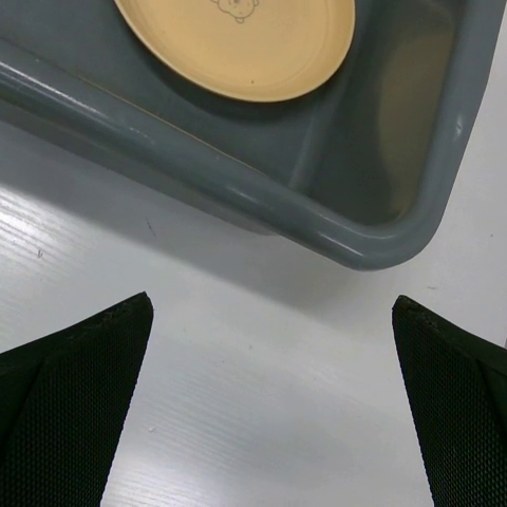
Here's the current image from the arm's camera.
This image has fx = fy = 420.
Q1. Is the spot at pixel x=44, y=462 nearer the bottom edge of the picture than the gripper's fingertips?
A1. Yes

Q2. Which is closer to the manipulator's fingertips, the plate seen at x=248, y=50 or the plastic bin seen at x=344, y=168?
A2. The plastic bin

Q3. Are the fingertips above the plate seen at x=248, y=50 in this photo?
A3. No

